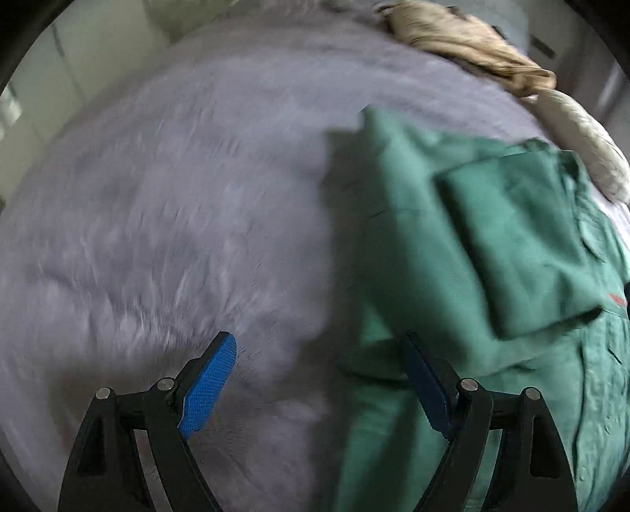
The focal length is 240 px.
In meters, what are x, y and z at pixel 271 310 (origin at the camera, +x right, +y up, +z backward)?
(-0.024, -0.023, -0.126)

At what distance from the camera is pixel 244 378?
0.110 metres

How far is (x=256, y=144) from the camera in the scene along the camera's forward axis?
0.566 feet

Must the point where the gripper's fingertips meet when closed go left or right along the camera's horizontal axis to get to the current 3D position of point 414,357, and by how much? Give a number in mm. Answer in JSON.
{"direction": "right", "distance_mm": 42}

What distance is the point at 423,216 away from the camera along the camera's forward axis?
129 mm

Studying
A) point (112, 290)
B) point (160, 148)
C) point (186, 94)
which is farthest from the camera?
point (186, 94)

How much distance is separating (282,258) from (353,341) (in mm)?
60

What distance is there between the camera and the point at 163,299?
122 millimetres

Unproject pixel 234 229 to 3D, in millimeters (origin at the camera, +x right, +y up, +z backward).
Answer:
(-51, 24, -142)

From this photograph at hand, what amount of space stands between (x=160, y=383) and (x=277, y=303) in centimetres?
7.4

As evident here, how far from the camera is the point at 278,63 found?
0.250m

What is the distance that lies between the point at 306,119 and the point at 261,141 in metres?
0.050

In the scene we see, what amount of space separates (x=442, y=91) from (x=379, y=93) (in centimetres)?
12.4

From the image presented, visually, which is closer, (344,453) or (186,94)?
(344,453)

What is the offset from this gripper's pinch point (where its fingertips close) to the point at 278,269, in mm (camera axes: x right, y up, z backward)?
(-21, 34, -5)

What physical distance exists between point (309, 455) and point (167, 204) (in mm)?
178

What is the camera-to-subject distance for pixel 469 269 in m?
0.121

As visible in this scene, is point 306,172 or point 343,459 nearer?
point 343,459

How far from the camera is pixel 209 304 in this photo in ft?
0.406

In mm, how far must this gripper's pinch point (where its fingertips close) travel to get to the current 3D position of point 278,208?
79

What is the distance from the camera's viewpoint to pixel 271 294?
12.9cm

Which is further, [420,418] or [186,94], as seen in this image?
[186,94]

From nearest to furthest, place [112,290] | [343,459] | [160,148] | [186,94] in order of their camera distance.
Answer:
[343,459] < [112,290] < [160,148] < [186,94]

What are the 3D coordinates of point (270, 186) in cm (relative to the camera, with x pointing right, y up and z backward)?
(-3.2, 5.5, -15.7)

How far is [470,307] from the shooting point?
0.109 m

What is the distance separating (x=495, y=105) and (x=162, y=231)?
1.645 feet

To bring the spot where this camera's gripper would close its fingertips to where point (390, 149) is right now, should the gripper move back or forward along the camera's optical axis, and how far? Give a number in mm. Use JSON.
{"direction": "forward", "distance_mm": 29}
